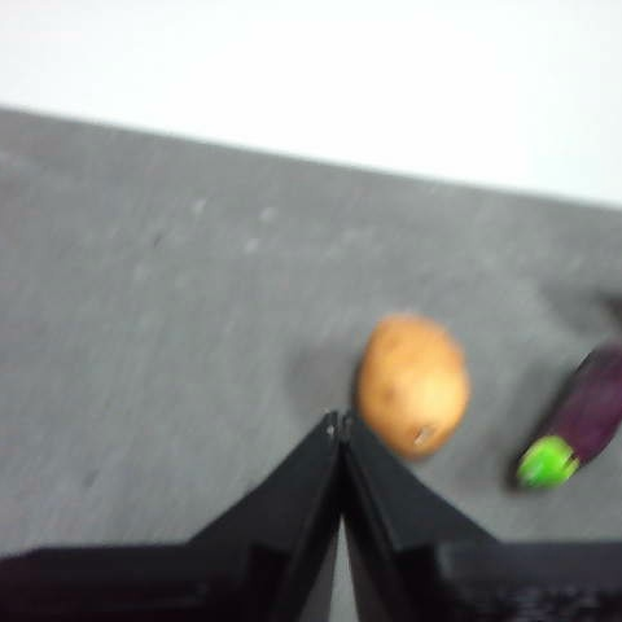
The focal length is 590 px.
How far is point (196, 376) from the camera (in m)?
0.348
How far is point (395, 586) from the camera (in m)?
0.073
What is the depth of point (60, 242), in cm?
44.4
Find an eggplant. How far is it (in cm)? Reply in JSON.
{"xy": [603, 391], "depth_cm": 36.8}
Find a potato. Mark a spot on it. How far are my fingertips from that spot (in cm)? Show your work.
Where the fingertips would meet: at (339, 430), depth ≈ 13.3 cm
Potato: at (412, 388), depth ≈ 31.4 cm
Ahead = object depth - fingertip depth = 31.4 - 13.3 = 18.1 cm
Right of the fingertips ≈ 3.9 cm
Down from the fingertips ≈ 1.4 cm
Total distance = √(ahead² + right² + down²) = √(18.1² + 3.9² + 1.4²) = 18.6 cm
